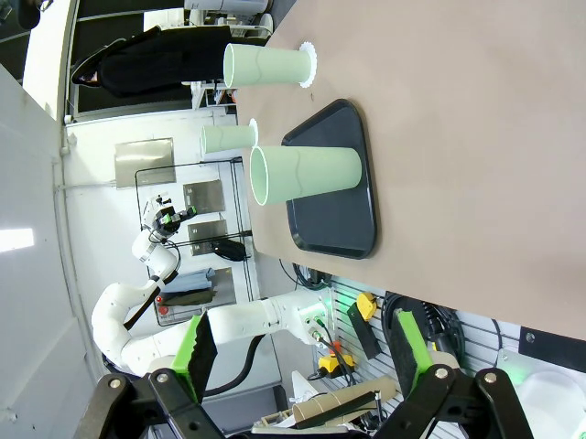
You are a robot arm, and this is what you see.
Question: Identify whichever of the point at <276, 44> and the tray cup at <307, 175> lies farther from the camera.
Answer: The point at <276, 44>

Question: Please report the distance between the lens and the point at <339, 280>. Use centimeters. Round it. Say it as you would aloud.
Answer: Ninety-four centimetres

Question: Estimate the distance that separates the point at <339, 280> and the tray cup at <307, 175>. Use centimeters. Round it. Say it as you would aloud.
Answer: Fifty-four centimetres

Question: What's the camera-distance offset of the point at <145, 273> beyond the point at <298, 378> in centimeters? Round it. Say it as you would aloud.
Answer: Two hundred sixty-nine centimetres

